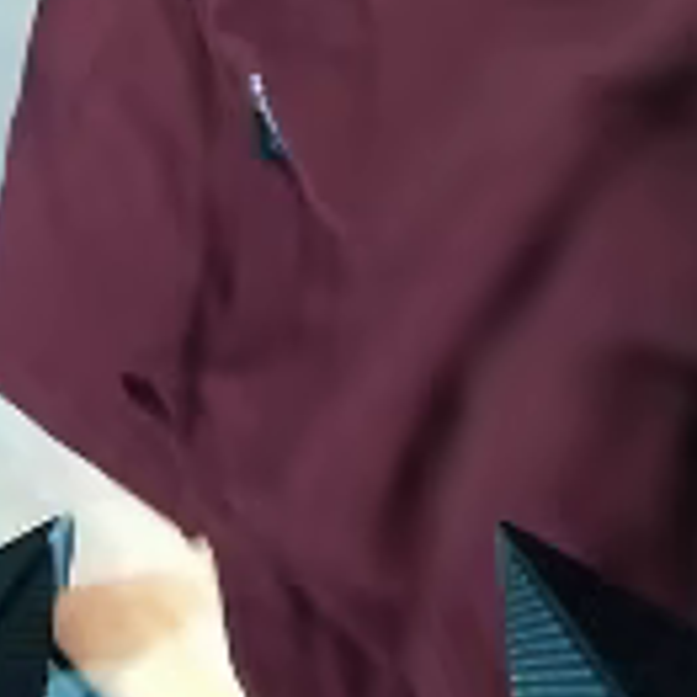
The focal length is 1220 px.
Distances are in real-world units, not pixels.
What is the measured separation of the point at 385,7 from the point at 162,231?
12.1 cm

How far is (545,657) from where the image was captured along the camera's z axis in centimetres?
17.1

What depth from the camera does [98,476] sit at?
501 millimetres

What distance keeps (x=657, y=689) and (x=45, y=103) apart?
1.305 feet

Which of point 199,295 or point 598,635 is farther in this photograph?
point 199,295

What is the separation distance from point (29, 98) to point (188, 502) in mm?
177

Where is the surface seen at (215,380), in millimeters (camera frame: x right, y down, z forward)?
(-47, 11, 430)

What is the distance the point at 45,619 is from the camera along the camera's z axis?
0.591 feet

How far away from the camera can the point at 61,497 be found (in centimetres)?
51.8

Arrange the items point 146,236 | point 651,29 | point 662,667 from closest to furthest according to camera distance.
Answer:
point 662,667 < point 651,29 < point 146,236

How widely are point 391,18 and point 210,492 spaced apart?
170 millimetres

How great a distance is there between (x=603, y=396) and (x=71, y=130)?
24.3cm

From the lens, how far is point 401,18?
38.0 centimetres

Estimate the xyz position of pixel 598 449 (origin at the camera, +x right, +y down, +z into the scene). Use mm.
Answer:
(68, 28, 339)

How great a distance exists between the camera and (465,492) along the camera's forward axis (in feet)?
1.188

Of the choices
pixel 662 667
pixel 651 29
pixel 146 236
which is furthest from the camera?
pixel 146 236

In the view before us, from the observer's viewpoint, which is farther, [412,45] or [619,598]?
[412,45]

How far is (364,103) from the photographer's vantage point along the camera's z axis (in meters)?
0.389

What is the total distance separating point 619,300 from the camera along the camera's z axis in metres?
0.336

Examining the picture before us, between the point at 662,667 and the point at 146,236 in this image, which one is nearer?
the point at 662,667

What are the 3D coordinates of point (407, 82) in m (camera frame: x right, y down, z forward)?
(0.018, -0.082, 0.381)

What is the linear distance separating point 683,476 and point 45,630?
0.198 metres

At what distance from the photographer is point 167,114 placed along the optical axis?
0.447 metres
